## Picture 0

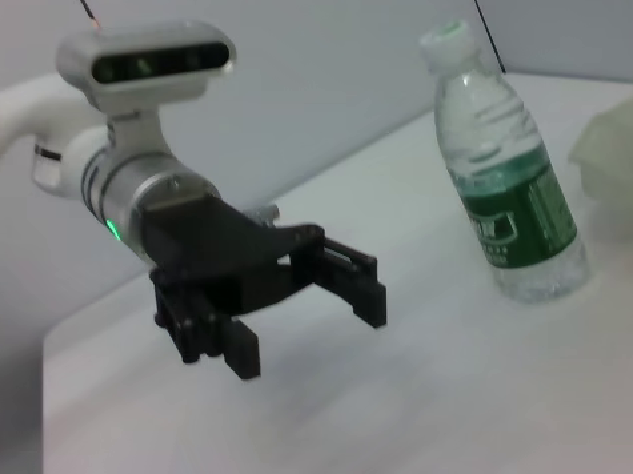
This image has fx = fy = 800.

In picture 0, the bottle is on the right.
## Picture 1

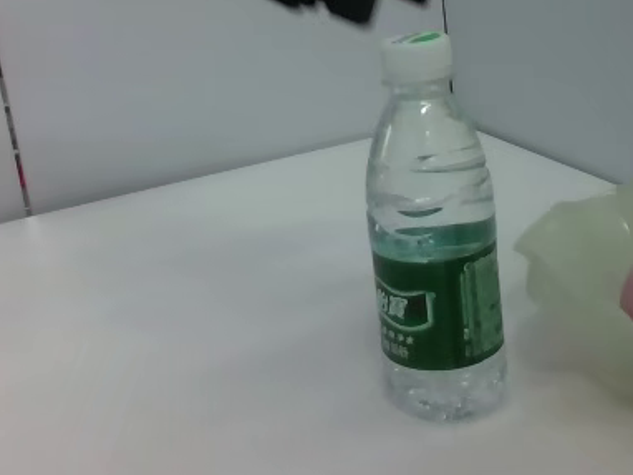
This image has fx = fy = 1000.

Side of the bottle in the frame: right.
